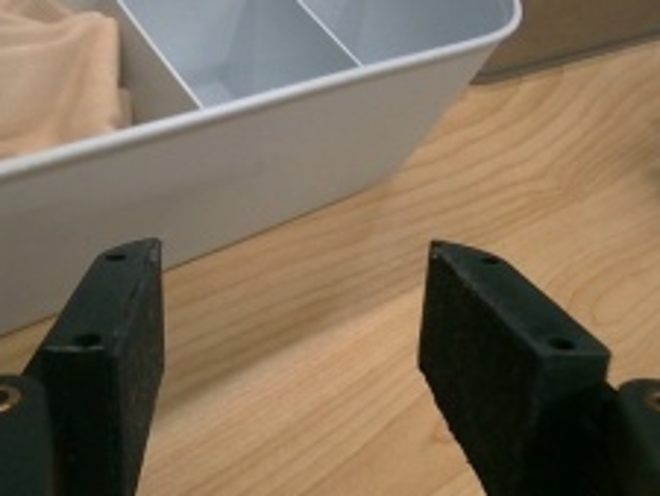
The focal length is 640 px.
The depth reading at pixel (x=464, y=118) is 32 centimetres.
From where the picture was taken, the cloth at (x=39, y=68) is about 16 centimetres away.
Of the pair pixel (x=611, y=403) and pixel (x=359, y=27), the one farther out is pixel (x=359, y=27).
